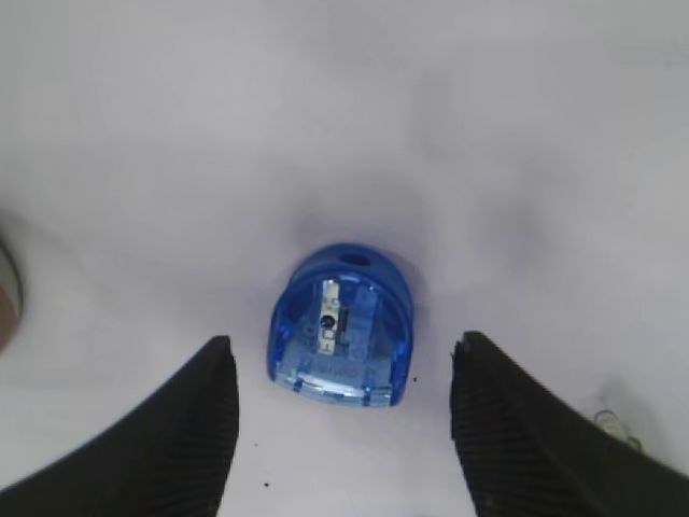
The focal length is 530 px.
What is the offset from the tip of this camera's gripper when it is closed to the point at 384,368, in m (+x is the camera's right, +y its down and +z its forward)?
(0.011, 0.007, 0.011)

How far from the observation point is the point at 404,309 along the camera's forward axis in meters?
0.13

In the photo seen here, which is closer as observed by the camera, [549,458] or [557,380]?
[549,458]

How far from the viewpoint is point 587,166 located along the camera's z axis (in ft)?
0.41

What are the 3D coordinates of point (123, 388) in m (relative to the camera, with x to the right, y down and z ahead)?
(-0.069, 0.046, 0.164)

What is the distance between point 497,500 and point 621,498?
0.03 meters

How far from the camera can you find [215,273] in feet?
0.48

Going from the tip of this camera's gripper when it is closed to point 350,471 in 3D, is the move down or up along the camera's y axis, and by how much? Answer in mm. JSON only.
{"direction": "down", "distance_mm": 46}

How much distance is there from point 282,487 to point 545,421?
4.42 inches

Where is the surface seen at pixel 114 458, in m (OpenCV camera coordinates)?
(-0.032, 0.030, 0.073)

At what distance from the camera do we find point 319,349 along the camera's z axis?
130 mm

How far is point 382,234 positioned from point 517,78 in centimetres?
4.9

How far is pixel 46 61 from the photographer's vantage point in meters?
0.14

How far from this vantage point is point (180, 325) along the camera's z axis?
15.5 cm

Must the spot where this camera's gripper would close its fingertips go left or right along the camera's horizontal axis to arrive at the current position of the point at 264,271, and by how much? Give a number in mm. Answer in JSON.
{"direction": "left", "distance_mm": 22}

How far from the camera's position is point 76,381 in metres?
0.17

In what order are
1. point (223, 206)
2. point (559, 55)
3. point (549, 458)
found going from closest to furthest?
point (549, 458) → point (559, 55) → point (223, 206)

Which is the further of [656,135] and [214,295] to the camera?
[214,295]

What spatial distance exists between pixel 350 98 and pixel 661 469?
0.10 metres

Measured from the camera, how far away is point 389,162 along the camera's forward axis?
0.13m

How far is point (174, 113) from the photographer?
0.442 ft

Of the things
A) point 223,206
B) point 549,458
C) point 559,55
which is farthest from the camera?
point 223,206

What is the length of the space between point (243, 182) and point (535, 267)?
0.08 metres

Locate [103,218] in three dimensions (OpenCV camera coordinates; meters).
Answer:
(-0.067, -0.006, 0.147)

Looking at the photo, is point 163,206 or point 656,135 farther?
point 163,206

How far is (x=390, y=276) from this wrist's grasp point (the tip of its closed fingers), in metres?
0.02
